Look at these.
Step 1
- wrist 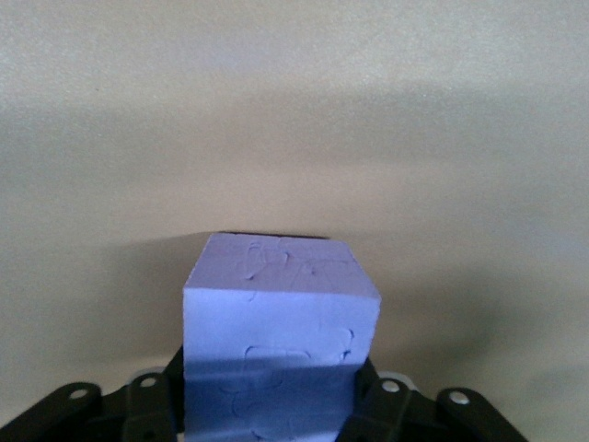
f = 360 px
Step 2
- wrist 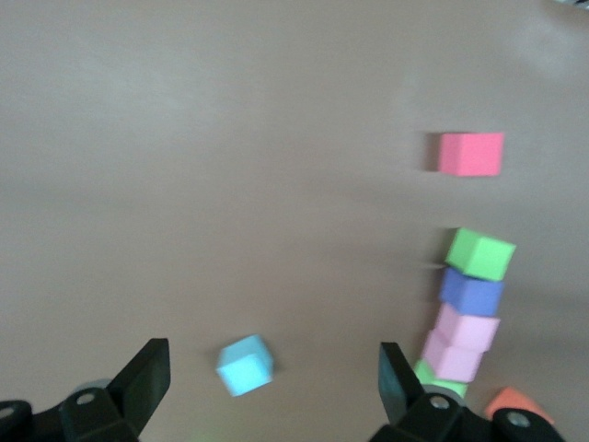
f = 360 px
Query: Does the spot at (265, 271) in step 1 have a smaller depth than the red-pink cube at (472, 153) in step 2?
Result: yep
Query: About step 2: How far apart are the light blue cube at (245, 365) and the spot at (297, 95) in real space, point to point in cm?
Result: about 41.9 cm
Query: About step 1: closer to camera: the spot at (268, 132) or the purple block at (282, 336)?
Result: the purple block at (282, 336)
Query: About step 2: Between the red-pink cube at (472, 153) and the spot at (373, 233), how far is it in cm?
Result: about 18.6 cm
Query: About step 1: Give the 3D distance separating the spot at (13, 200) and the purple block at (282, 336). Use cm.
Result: about 12.7 cm
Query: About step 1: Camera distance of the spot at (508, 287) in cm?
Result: about 20.7 cm
